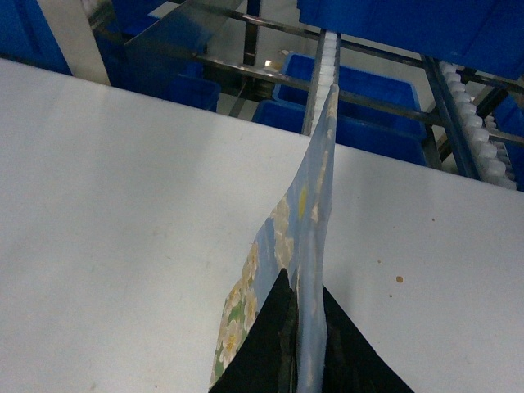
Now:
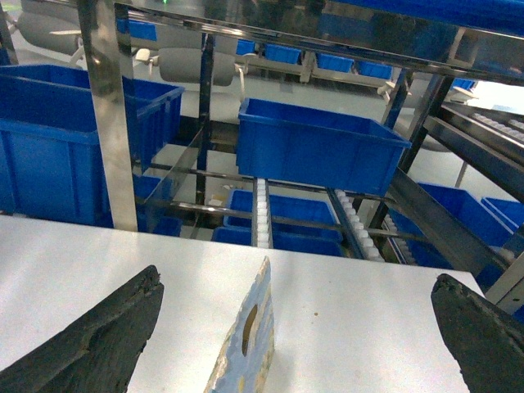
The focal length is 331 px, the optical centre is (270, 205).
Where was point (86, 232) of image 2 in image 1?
[22, 75]
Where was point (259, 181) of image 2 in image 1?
[329, 35]
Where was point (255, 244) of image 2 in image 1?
[308, 129]
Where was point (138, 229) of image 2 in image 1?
[111, 82]
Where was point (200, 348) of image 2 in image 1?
[175, 311]
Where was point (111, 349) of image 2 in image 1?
on the gripper
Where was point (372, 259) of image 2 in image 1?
[493, 180]
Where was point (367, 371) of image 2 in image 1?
out of view
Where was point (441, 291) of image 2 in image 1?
on the gripper
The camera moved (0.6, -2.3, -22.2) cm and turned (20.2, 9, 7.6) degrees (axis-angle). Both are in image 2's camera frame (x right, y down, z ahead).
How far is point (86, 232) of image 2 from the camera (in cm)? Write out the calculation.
Same point in image 1: (22, 75)
Lens distortion: small
With the camera's turn undone = (22, 75) rotated by (-20.2, -9, -7.6) degrees = (-61, 228)
Disparity in x = -61 - 86 = -147 px
Pixels from centre = -61 - 270 = -331 px
Depth = (focal length * move right - pixels from centre * move ahead) / disparity = (331 * 0.6 - (-331) * (-22.2)) / (-147) = (198.6 - 7348.2) / (-147) = -7149.6 / (-147) = 48.6 cm
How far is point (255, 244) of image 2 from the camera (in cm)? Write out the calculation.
Same point in image 1: (308, 129)
Lens distortion: small
With the camera's turn undone = (308, 129) rotated by (-20.2, -9, -7.6) degrees = (253, 246)
Disparity in x = 253 - 255 = -2 px, too small to triangulate
Depth by eye: about 63.6 cm
